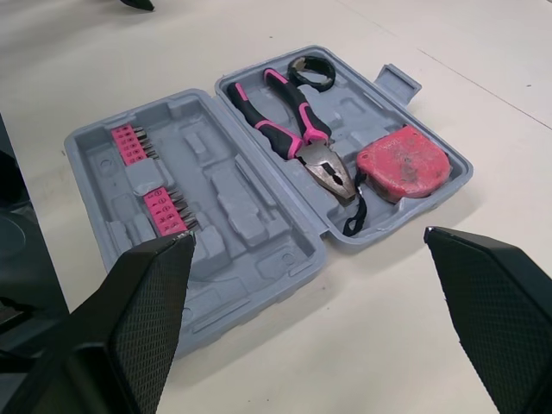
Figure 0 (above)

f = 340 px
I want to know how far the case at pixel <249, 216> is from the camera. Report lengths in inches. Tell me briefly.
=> Looks like 8.8 in.
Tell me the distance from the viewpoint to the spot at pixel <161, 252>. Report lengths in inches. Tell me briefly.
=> It's about 3.1 in away.
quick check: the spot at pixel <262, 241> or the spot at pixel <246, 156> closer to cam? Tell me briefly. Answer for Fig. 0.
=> Going with the spot at pixel <262, 241>.
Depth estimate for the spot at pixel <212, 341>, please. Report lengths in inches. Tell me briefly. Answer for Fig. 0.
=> Estimated at 7.6 in.
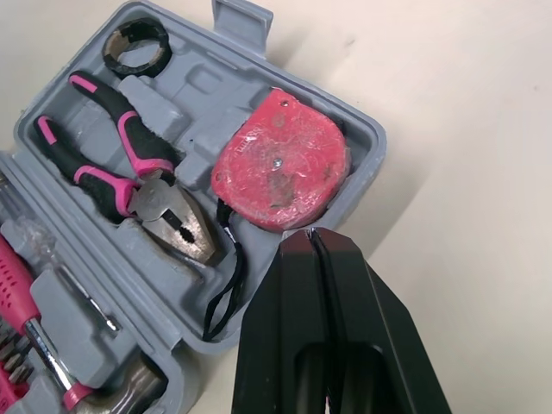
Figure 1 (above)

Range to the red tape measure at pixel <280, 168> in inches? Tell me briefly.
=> 6.3 in, roughly.
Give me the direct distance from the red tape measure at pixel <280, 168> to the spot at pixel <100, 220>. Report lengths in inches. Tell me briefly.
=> approx 4.0 in
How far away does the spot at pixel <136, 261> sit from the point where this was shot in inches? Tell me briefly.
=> 6.6 in.
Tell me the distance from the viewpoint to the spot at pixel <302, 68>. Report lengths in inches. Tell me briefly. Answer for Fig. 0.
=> Roughly 12.9 in.
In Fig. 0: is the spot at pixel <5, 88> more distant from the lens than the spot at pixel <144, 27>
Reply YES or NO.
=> NO
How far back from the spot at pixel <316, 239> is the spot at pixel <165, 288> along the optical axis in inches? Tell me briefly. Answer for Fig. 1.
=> Around 2.8 in, I think.
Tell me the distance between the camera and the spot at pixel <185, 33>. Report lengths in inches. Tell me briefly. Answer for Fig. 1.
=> Its depth is about 8.1 in.
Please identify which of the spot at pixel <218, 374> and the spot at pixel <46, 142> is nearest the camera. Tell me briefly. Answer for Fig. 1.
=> The spot at pixel <218, 374> is closest.
